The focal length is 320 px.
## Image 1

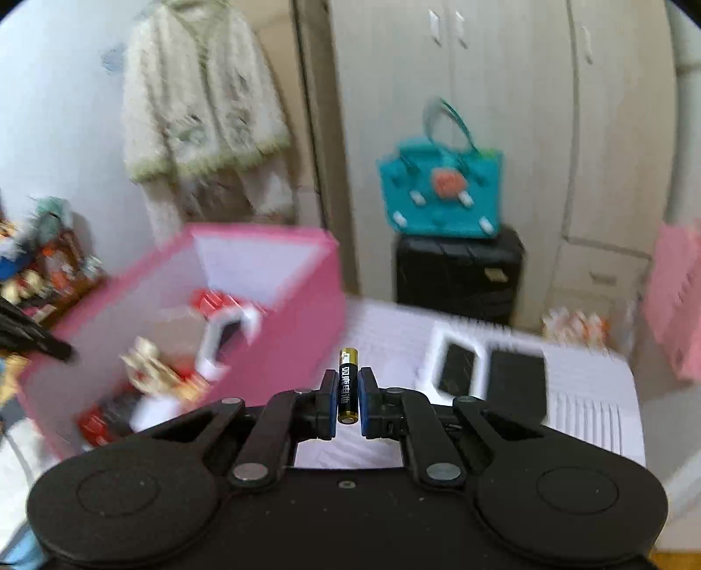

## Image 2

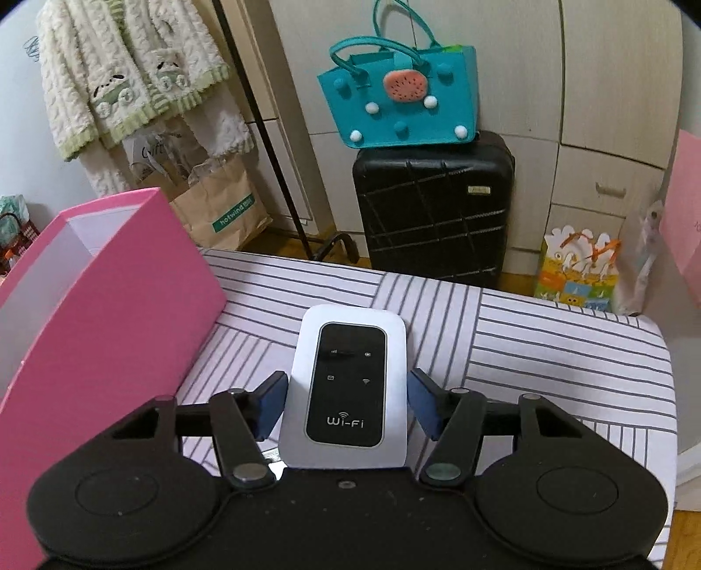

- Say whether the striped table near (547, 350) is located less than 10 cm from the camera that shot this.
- No
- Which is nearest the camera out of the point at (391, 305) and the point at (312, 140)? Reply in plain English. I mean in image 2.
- The point at (391, 305), I think.
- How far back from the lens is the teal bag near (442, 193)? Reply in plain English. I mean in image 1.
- Looks like 72.6 cm.
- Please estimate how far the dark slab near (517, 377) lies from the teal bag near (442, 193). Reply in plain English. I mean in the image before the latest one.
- Straight line: 57.6 cm.
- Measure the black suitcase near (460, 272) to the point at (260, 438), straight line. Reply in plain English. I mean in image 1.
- Just about 80.3 cm.
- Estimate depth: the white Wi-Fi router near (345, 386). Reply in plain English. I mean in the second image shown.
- That's 13.8 cm.
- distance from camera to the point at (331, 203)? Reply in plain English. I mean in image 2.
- 105.8 cm, roughly.
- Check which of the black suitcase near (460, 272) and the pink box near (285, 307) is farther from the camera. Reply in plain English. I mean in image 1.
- The black suitcase is farther.
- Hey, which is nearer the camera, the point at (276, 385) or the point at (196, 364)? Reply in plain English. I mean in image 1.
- Looks like the point at (276, 385).
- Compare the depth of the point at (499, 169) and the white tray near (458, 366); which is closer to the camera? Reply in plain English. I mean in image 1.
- The white tray near (458, 366).
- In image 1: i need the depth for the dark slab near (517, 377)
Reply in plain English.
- I'd estimate 26.1 cm.
